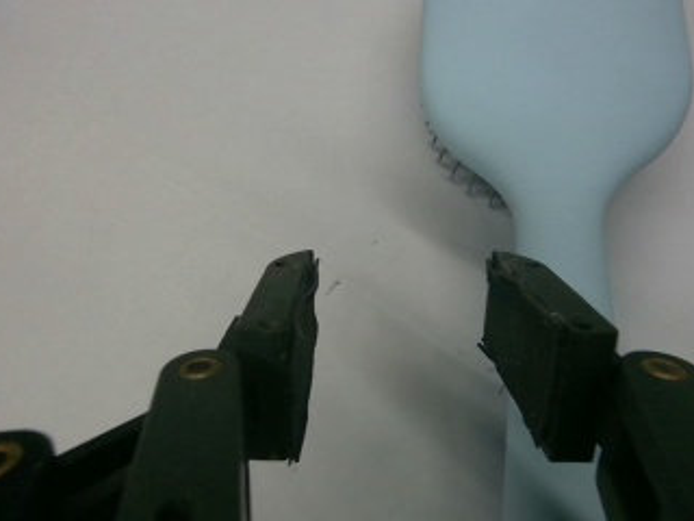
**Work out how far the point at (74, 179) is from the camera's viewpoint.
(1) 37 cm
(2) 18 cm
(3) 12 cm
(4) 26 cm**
(2) 18 cm

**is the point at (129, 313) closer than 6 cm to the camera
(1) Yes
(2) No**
(2) No

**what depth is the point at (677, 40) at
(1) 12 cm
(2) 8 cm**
(1) 12 cm

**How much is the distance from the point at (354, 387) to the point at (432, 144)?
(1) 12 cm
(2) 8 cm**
(2) 8 cm

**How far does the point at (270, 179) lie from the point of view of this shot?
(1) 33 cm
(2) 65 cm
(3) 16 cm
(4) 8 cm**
(3) 16 cm

